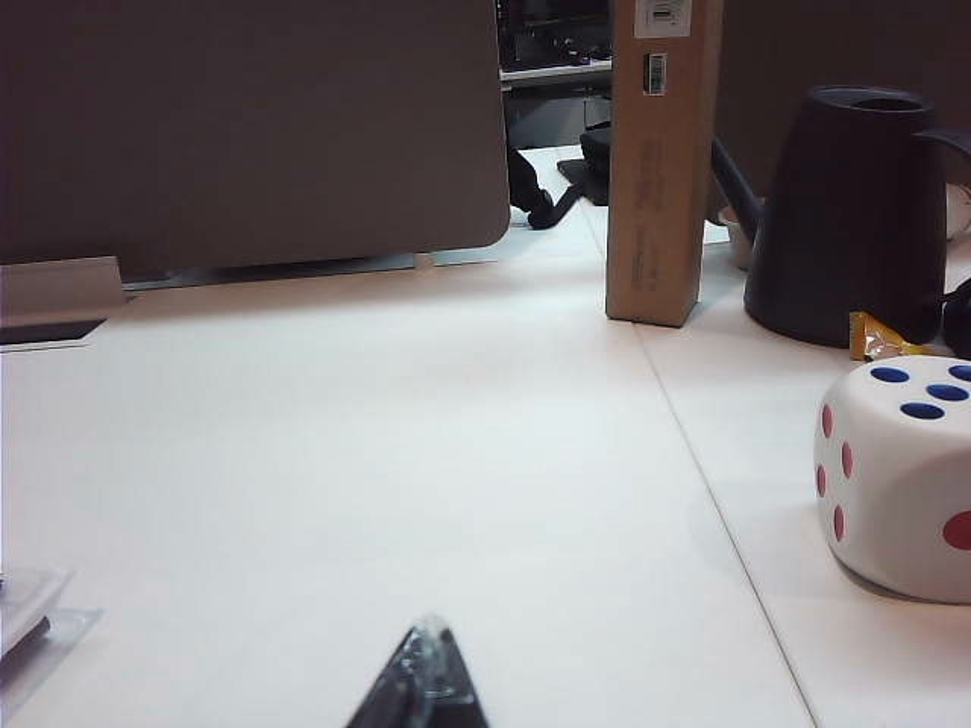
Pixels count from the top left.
- How should I move, left or right, to get my gripper in line with the big die at pixel <903, 469>?
- Right.
- Current distance from fingertips to the box at pixel <29, 615>? Spell it out.
- Three hundred millimetres.
- Give the along-axis distance from the fingertip plane to the big die at pixel <903, 469>. Spell it out.
- One hundred fifty-three millimetres.
